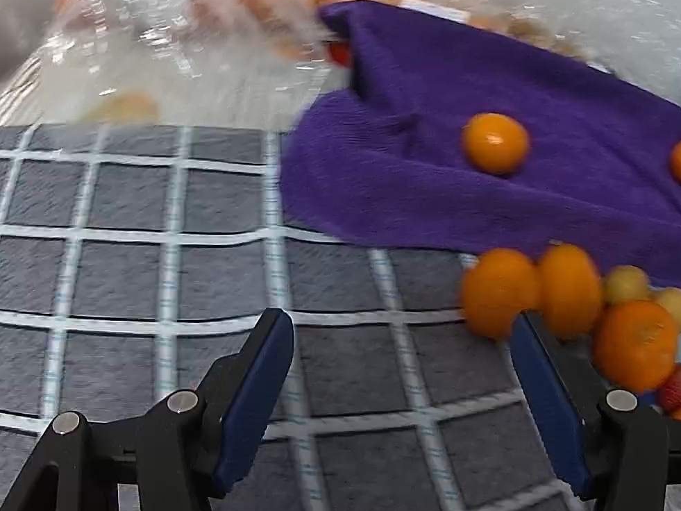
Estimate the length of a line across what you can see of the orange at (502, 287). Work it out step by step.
Real span ≈ 3.5 cm
Edges: (467, 323), (530, 260)
Apparent span = √((530 − 467)² + (323 − 260)²) = 89 px
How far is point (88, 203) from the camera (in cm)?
14.5
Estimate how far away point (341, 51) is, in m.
0.266
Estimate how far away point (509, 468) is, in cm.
12.4
